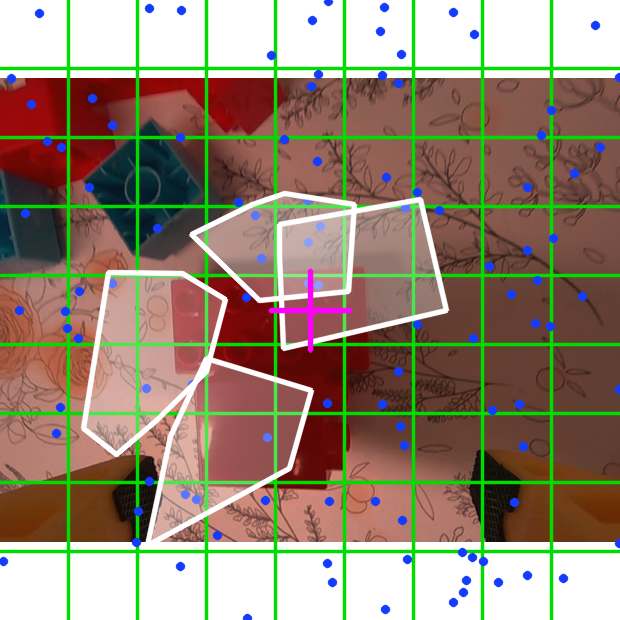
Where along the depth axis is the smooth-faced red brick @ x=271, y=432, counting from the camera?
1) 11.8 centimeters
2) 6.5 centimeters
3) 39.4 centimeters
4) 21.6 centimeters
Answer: 1
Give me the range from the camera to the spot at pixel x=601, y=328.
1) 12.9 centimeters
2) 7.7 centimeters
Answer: 1
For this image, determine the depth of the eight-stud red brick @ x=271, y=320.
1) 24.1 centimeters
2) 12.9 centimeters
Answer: 2
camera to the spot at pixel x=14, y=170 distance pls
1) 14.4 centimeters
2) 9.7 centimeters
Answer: 1
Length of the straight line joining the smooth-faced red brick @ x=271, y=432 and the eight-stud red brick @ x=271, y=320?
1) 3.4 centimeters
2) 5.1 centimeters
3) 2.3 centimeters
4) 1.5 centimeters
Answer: 1
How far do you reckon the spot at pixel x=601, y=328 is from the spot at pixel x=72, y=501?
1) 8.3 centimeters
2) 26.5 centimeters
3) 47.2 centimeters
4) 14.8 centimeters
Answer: 4
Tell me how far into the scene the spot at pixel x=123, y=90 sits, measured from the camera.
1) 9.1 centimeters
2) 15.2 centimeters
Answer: 2
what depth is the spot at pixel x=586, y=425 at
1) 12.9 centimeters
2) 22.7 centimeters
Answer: 1
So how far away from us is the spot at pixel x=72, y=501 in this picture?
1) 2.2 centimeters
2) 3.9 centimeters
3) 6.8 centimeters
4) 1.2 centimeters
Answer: 3
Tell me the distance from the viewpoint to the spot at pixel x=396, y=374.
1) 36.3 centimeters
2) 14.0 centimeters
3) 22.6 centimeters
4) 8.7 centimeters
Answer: 2
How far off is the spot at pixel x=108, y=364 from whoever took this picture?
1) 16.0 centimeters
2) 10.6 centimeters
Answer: 1
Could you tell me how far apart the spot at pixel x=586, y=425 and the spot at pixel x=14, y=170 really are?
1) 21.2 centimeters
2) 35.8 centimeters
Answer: 1
